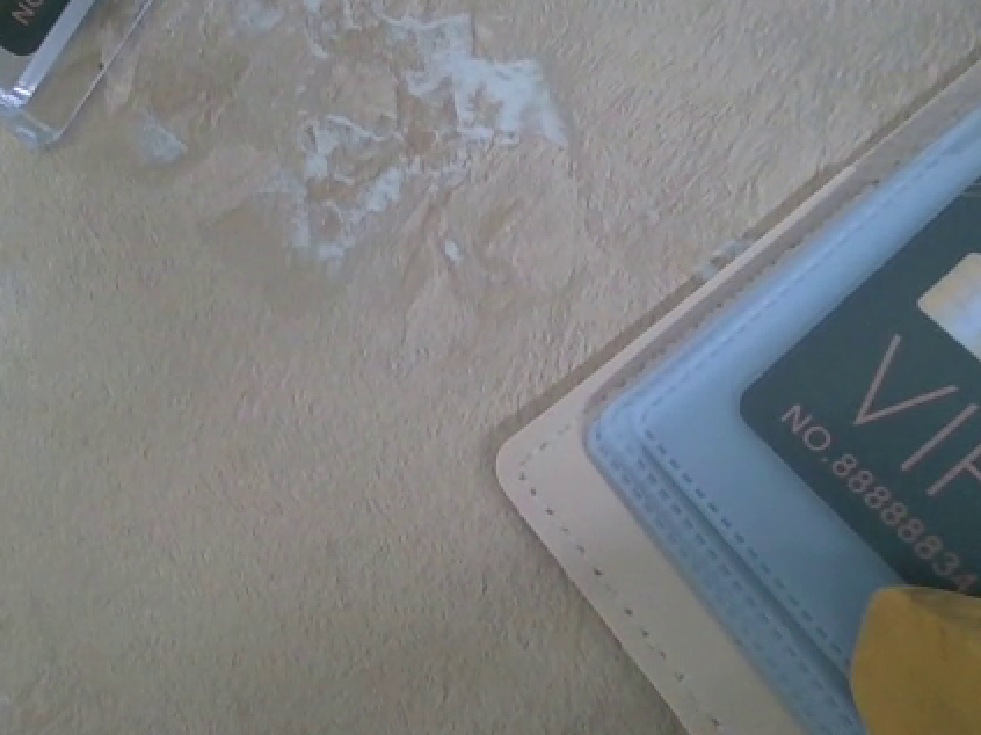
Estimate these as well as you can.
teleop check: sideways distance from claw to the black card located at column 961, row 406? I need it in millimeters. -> For the black card located at column 961, row 406: 60 millimeters right.
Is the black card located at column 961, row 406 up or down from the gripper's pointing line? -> In the tool frame, pointing straight at the black card located at column 961, row 406 requires the gripper to move up.
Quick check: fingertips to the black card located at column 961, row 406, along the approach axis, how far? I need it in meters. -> 0.013 meters ahead.
